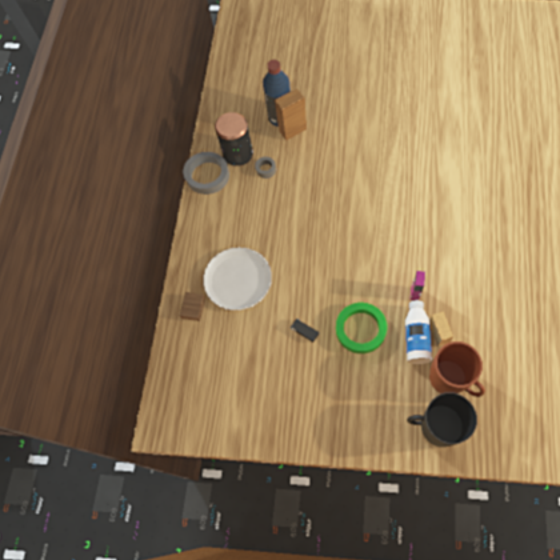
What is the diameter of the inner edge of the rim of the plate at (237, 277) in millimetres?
147 millimeters
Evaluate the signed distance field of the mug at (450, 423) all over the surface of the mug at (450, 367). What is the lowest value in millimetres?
10 millimeters
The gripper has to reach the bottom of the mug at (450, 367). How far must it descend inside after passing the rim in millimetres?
106 millimeters
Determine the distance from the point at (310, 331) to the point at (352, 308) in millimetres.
104 millimeters
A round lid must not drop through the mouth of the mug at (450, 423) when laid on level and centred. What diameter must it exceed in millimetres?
93 millimeters
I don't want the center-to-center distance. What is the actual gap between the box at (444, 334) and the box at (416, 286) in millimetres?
51 millimeters
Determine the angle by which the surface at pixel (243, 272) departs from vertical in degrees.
90°
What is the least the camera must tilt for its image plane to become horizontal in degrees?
24°
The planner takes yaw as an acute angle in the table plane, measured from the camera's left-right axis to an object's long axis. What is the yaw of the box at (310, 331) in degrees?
35°
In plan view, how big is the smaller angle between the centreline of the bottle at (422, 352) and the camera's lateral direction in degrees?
88°
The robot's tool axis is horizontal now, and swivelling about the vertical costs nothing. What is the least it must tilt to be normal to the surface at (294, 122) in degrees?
0°
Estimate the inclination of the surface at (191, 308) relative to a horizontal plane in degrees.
1°
